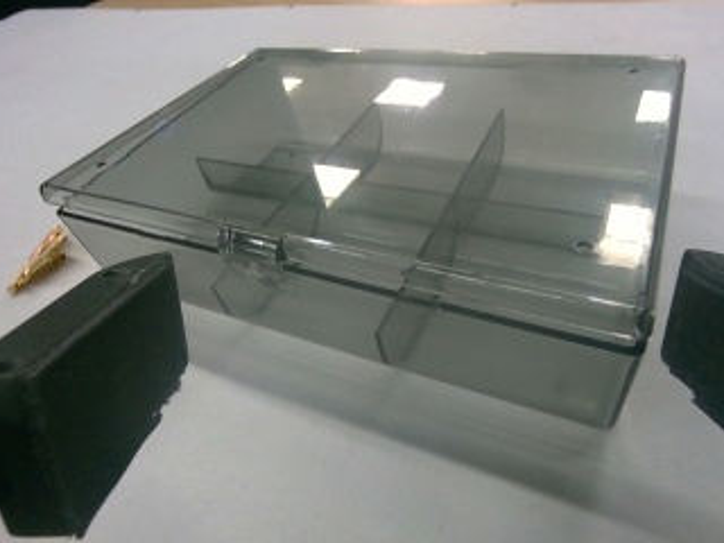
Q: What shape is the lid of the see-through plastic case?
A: A flat rectangle
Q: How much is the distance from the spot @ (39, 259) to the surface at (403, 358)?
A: Roughly 17.5 centimetres.
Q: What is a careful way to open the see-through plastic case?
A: Hold the base steady and gently lift the lid at the front latch.
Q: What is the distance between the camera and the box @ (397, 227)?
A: I'd estimate 19.4 centimetres.
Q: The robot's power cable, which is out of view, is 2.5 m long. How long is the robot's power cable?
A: The robot's power cable is 2.5 m long.
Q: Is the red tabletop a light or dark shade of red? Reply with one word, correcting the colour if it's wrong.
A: White
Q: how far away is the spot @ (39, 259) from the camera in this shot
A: It's about 22.0 centimetres away.
